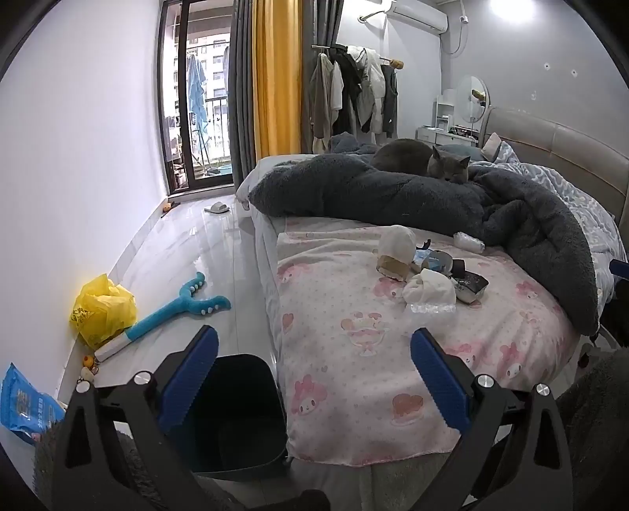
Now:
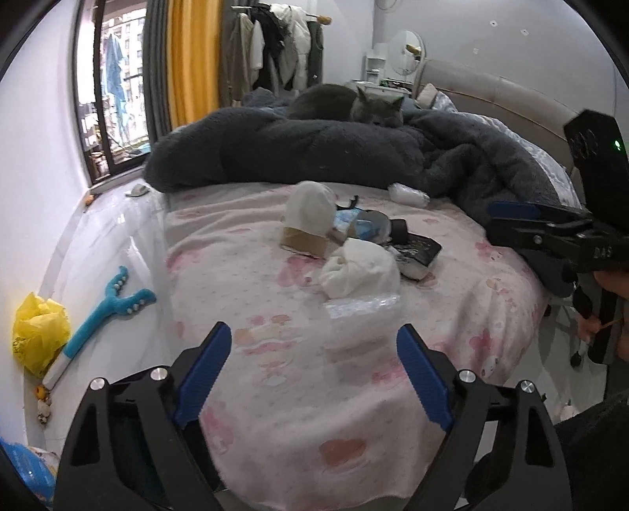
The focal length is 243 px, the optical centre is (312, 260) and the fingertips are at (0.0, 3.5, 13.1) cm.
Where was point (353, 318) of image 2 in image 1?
[426, 314]
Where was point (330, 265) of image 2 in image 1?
[411, 284]
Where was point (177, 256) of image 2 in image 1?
[288, 266]
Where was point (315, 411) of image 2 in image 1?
[393, 375]
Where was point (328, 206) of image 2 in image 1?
[412, 245]
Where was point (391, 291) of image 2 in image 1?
[450, 303]
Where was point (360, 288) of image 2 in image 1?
[430, 299]
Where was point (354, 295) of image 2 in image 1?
[426, 302]
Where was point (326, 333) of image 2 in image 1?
[406, 326]
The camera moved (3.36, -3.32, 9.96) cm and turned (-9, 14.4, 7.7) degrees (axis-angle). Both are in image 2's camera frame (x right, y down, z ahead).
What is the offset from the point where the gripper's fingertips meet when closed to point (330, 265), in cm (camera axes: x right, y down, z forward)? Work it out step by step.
Match in image 1: (411, 284)
Lens distortion: small
With the camera's turn undone = (411, 284) rotated by (9, -14.4, -7.7) degrees = (345, 237)
Parallax in y = 237 - 265 = -28 px
Pixels from centre = 237 - 260 = -23 px
Depth = (focal length × move down - pixels from centre × move ahead) / parallax = (243 × (-3.32) - (-23) × 9.96) / (-28) = (-806.76 - (-229.08)) / (-28) = -577.68 / (-28) = 20.6 cm
Right of the camera = (x - centre x) × depth / focal length = (330 - 312) × 20.6 / 243 = 1.5 cm
Down from the camera = (y - centre y) × depth / focal length = (265 - 260) × 20.6 / 243 = 0.4 cm
Offset = (right, down, depth) - fingertips = (1.5, 0.4, 20.6) - (0.0, 3.5, 13.1) = (1.5, -3.1, 7.5) cm
Between the fingers? no
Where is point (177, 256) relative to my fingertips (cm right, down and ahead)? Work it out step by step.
Match in image 1: (288, 266)
Lens distortion: too large to triangulate
Depth by eye ≈ 27.5 cm
Right of the camera ≈ -17.2 cm
Down from the camera ≈ -0.6 cm
Offset = (right, down, depth) - fingertips = (-17.2, -0.6, 27.5) - (0.0, 3.5, 13.1) = (-17.2, -4.1, 14.4) cm
Between the fingers? no
